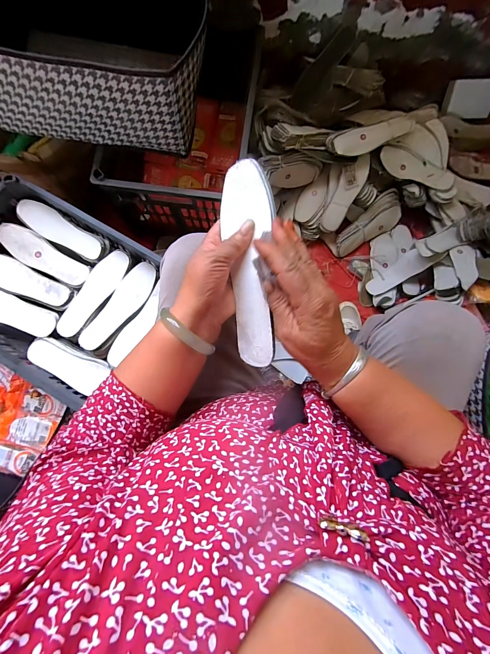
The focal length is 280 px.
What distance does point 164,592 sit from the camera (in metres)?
0.141

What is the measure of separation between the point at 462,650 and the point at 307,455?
0.124 m

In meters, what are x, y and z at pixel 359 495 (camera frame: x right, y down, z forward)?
(0.088, 0.128, 0.213)

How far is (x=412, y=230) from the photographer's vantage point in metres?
0.919

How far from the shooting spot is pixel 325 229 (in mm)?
847

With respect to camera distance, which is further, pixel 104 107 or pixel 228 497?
pixel 104 107

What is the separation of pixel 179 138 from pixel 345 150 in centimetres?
44.3

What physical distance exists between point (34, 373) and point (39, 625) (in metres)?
0.545

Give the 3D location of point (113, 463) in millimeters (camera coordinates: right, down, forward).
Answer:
(-124, 129, 265)

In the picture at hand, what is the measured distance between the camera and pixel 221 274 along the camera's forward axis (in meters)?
0.292

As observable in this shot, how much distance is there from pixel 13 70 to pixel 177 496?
71.5 cm

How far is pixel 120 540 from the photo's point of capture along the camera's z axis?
0.537 feet

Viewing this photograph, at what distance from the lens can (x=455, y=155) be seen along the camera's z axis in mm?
895

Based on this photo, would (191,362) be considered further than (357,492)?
Yes

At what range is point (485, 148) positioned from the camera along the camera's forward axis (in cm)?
96.7

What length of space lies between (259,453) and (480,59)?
1.412 meters

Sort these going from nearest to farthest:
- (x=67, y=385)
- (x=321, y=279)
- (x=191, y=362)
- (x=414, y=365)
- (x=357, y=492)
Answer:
(x=357, y=492) < (x=321, y=279) < (x=191, y=362) < (x=414, y=365) < (x=67, y=385)

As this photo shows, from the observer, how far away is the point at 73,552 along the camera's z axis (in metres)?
0.158

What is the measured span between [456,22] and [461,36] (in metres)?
0.058

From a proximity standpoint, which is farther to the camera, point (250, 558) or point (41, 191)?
point (41, 191)

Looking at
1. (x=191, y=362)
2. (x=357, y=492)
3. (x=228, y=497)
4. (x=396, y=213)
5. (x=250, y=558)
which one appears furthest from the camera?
(x=396, y=213)

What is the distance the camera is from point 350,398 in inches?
10.60

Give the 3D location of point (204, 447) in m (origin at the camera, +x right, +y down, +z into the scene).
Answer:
(-0.034, 0.099, 0.232)
